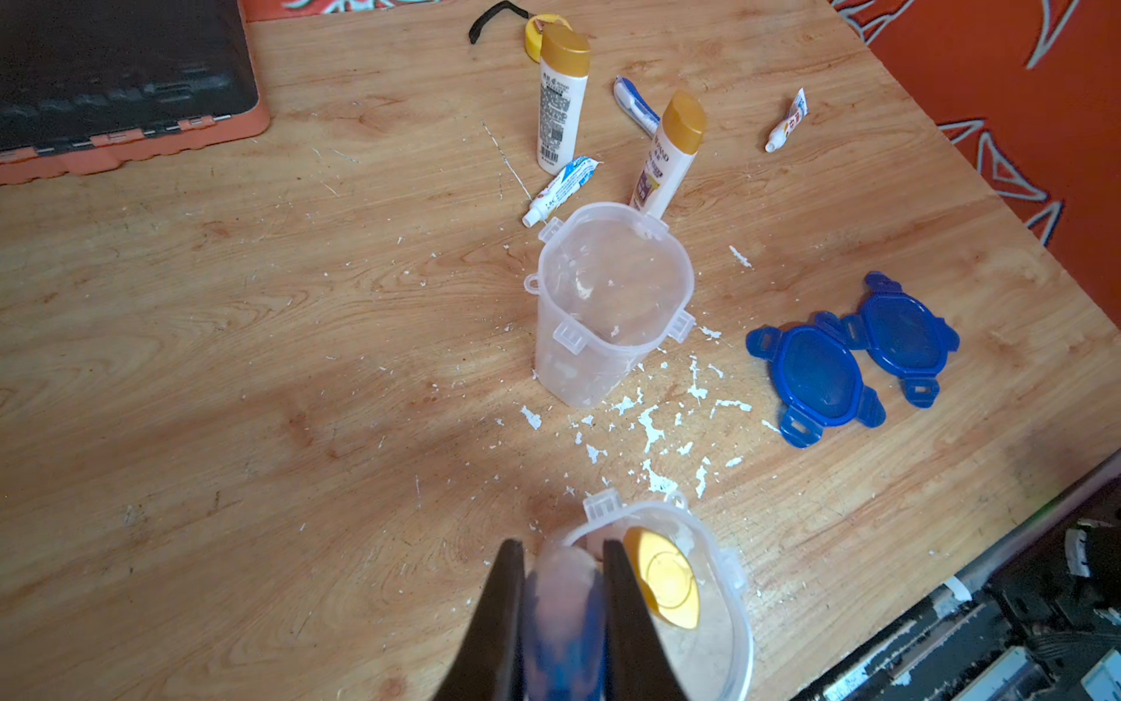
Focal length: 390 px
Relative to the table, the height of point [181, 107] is 5 cm.
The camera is 31 cm above the table.
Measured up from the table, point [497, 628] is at 23 cm.
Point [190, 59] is 6 cm above the table.
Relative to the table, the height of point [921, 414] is 0 cm.
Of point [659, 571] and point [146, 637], point [659, 571] is higher.
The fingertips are 20 cm off the table.
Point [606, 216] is 13 cm above the table.
